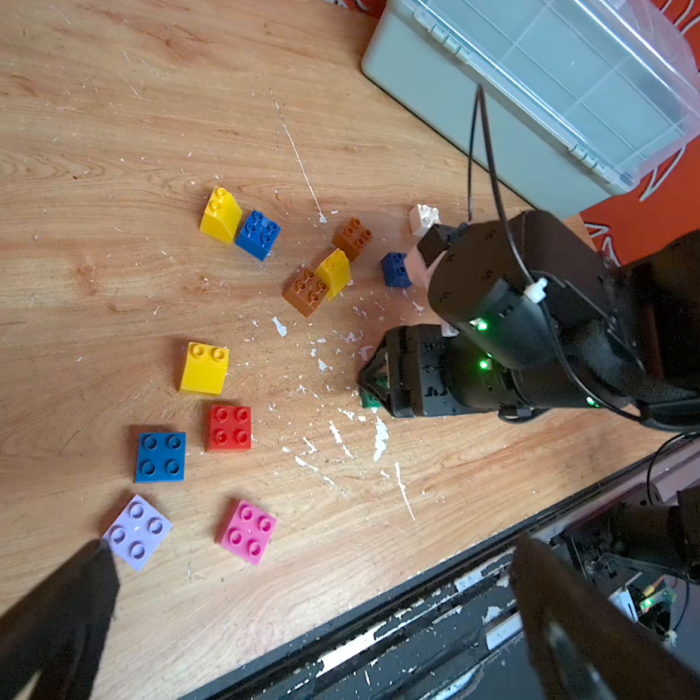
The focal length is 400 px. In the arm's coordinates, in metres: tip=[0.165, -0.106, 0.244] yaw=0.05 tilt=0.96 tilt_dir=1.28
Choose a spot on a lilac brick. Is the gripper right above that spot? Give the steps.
Lilac brick: pixel (137, 531)
Going straight down, the gripper lands at: (173, 532)
Gap right in the picture ≈ -0.026 m
Gap up in the picture ≈ 0.001 m
Picture right, in the arm's axes = (cos(yaw), sin(yaw)) = (cos(0.05), sin(0.05)) = (0.999, 0.050)
Picture up, in the arm's axes = (-sin(yaw), cos(yaw)) = (-0.050, 0.999)
Move = gap right × picture right + gap up × picture up = -0.026 × (0.999, 0.050) + 0.001 × (-0.050, 0.999) = (-0.026, 0.000) m
Goal = tip + move = (0.165, -0.106) + (-0.026, 0.000) = (0.139, -0.106) m
Distance to move = √((-0.026)² + 0.000²) = 0.026 m
Lined up (within 0.02 m)? 0.026 ≥ 0.02, so no
